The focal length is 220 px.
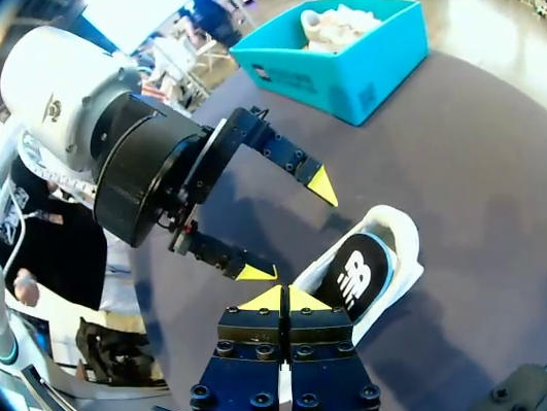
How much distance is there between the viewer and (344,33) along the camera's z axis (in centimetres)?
35.5

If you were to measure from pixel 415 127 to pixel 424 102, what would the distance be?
0.07 metres

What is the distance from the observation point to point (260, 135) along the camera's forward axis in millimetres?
145

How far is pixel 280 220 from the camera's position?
1.105ft

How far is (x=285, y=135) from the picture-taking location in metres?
0.41

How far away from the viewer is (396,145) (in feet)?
0.93

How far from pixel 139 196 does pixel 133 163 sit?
15 mm

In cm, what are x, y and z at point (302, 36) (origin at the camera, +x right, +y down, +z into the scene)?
(7.8, -51.3, 50.8)

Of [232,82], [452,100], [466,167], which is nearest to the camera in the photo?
[466,167]

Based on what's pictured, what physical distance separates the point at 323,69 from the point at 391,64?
140 mm

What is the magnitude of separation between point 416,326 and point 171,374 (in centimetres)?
46.4

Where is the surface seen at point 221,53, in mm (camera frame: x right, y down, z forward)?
(-1003, -2829, 3237)

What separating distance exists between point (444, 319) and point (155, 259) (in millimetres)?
586

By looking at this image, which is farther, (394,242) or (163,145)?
(394,242)

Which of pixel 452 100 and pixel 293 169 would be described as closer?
pixel 293 169

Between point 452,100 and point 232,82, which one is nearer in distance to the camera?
point 452,100

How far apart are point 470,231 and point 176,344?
1.746 ft

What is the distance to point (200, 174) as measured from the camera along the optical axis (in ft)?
0.47

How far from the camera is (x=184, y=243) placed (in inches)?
6.76

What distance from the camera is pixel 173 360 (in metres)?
0.33

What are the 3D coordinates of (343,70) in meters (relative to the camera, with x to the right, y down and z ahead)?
(0.091, -0.182, 0.240)

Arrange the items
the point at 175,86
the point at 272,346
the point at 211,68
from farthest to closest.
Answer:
the point at 211,68 > the point at 175,86 > the point at 272,346

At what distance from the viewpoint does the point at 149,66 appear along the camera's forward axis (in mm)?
2289
